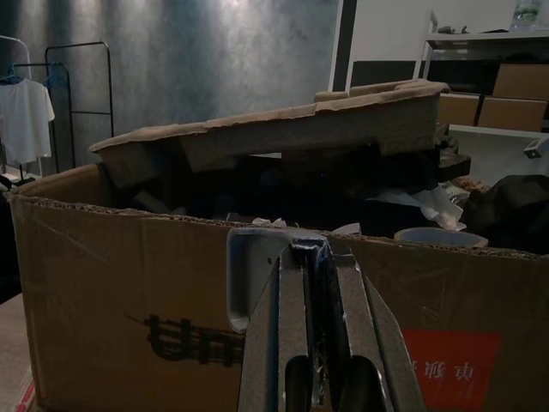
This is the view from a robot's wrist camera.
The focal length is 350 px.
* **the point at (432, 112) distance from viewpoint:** 11.0 inches
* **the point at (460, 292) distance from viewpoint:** 8.7 inches
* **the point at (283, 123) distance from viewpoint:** 12.2 inches
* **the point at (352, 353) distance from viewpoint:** 2.6 inches
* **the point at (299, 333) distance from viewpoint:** 2.6 inches
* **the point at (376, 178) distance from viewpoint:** 14.7 inches
